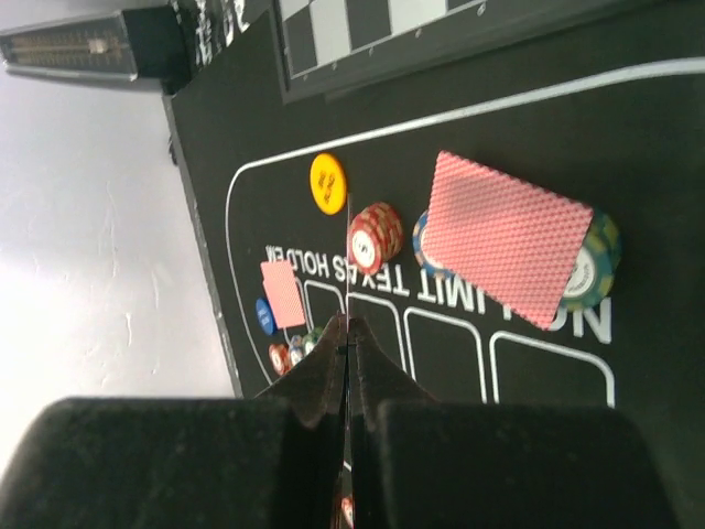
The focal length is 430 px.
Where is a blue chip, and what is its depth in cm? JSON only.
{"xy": [266, 319], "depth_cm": 57.0}
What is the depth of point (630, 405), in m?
0.198
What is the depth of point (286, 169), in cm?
41.7
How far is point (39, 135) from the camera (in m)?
0.670
